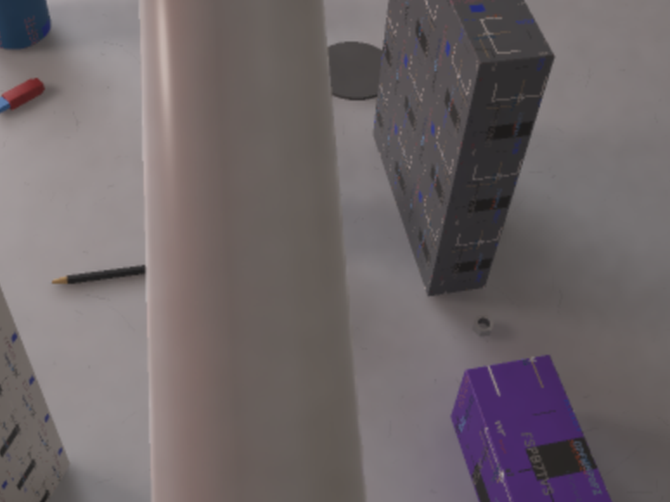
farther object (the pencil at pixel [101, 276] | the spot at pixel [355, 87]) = The spot at pixel [355, 87].
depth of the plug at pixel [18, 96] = 36 inches.
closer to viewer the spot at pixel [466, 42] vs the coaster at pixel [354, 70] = The spot at pixel [466, 42].
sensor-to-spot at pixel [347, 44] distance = 40 inches.
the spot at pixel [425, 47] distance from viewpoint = 28 inches.
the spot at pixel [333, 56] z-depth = 39 inches.
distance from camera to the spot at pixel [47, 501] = 27 inches.
